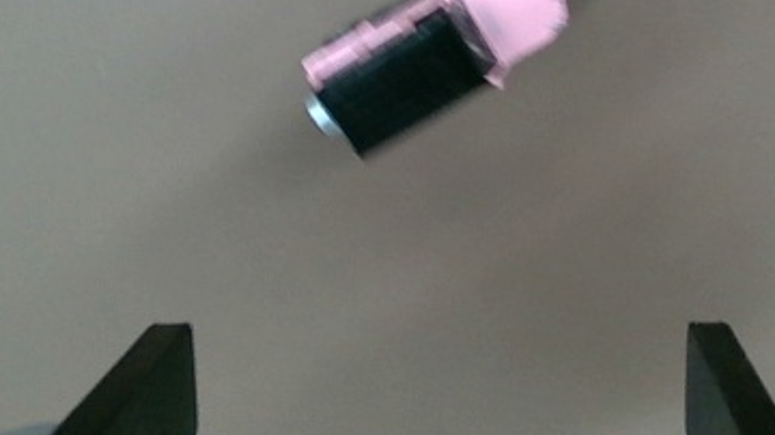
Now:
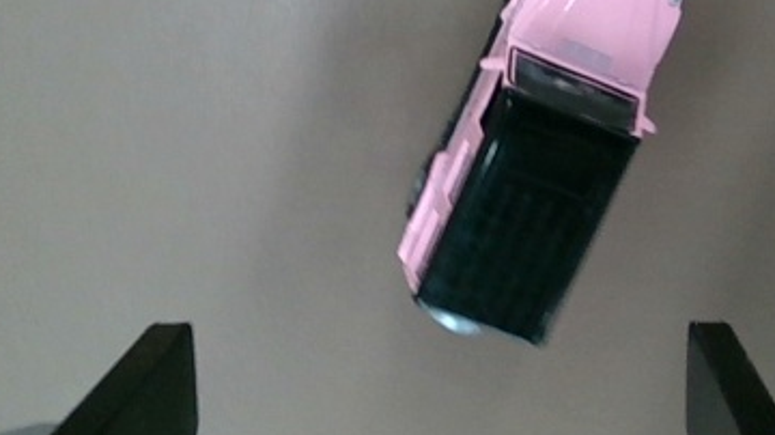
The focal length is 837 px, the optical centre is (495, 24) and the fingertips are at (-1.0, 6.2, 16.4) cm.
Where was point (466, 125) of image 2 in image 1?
[396, 14]
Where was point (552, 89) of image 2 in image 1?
[463, 24]
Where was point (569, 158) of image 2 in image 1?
[459, 64]
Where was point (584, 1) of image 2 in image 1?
out of view
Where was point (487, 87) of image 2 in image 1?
[426, 3]
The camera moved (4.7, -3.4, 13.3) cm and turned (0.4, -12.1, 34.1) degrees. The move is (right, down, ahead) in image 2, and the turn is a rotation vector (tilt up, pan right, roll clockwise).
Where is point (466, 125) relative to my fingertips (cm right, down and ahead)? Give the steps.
In image 1: (396, 14)
Lens distortion: small
With the camera's turn undone = (396, 14) rotated by (-0.4, 12.1, -34.1) degrees = (576, 25)
Disparity in x = 576 − 466 = 110 px
Pixels from centre = 576 − 495 = 81 px
Depth = (focal length × move right − pixels from centre × move ahead) ÷ disparity = (837 × 4.7 − 81 × 13.3) ÷ 110 = (3933.9 − 1077.3) ÷ 110 = 2856.6 ÷ 110 = 26.0 cm
Right of the camera = (x − centre x) × depth ÷ focal length = (466 − 495) × 26.0 ÷ 837 = -0.9 cm
Down from the camera = (y − centre y) × depth ÷ focal length = (125 − 24) × 26.0 ÷ 837 = 3.1 cm
Offset = (right, down, depth) − fingertips = (-0.9, 3.1, 26.0) − (-1.0, 6.2, 16.4) = (0.1, -3.1, 9.6) cm
Between the fingers? no
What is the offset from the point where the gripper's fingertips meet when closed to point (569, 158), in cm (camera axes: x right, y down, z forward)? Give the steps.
In image 1: (459, 64)
Lens distortion: small
With the camera's turn undone = (459, 64) rotated by (-0.4, 12.1, -34.1) degrees = (658, 32)
Disparity in y = 32 − 158 = -126 px
Pixels from centre = 32 − 24 = 8 px
Depth = (focal length × move down − pixels from centre × move ahead) ÷ disparity = (837 × (-3.4) − 8 × 13.3) ÷ (-126) = (-2845.8 − 106.4) ÷ (-126) = -2952.2 ÷ (-126) = 23.4 cm
Right of the camera = (x − centre x) × depth ÷ focal length = (569 − 495) × 23.4 ÷ 837 = 2.1 cm
Down from the camera = (y − centre y) × depth ÷ focal length = (158 − 24) × 23.4 ÷ 837 = 3.7 cm
Offset = (right, down, depth) − fingertips = (2.1, 3.7, 23.4) − (-1.0, 6.2, 16.4) = (3.1, -2.5, 7.0) cm
Between the fingers? no
